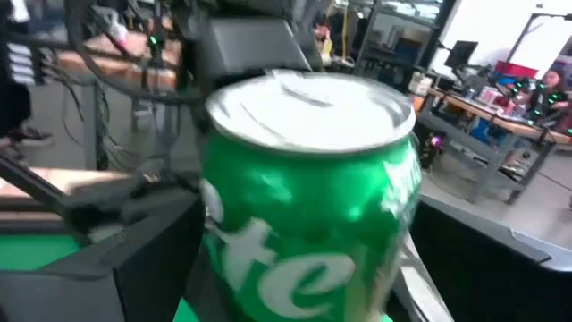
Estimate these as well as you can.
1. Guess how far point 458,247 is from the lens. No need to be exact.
It's 8 centimetres away.
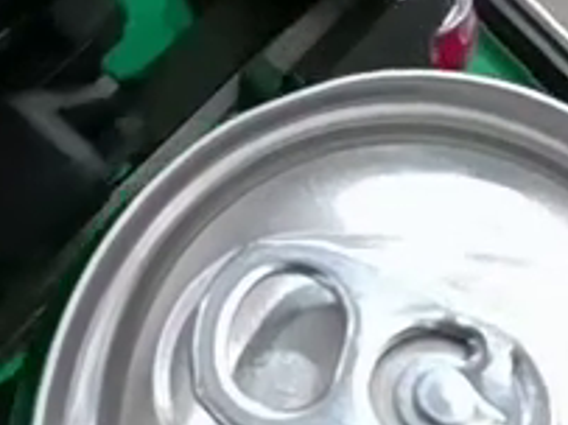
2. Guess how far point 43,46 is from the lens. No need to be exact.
It's 11 centimetres away.
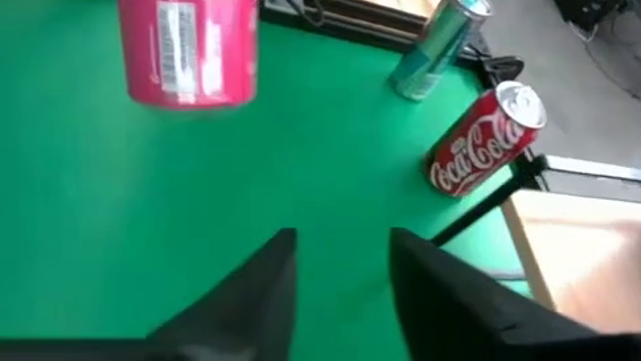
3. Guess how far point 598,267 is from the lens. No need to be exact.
It's 27 centimetres away.
